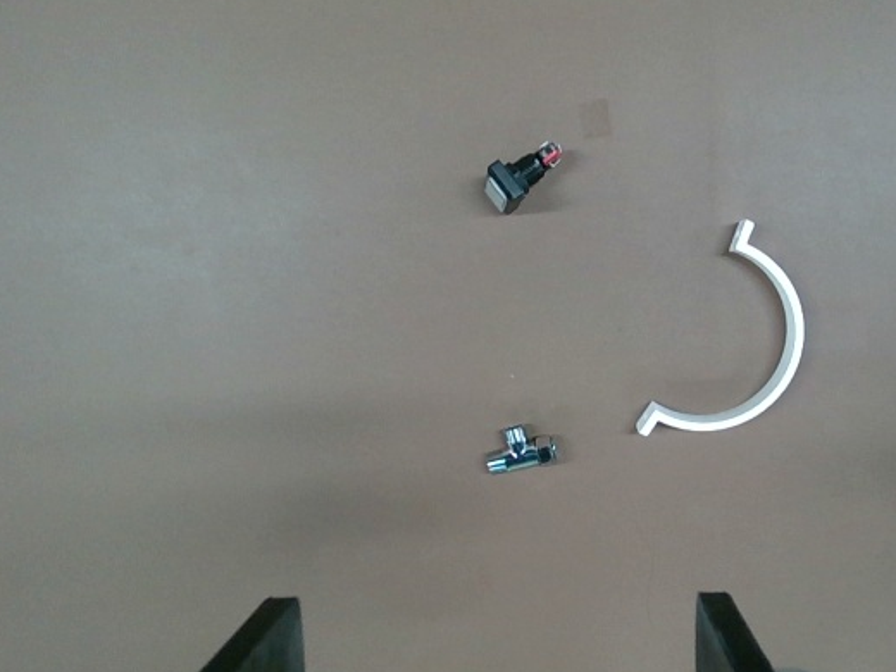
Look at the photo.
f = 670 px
[request] Is the hand placed to the right of the white plastic curved strip?
[reply] no
[request] In reach or out of reach: with a 100 cm straight-line reach from the fingertips, is the small metal fitting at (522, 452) within reach?
[reply] yes
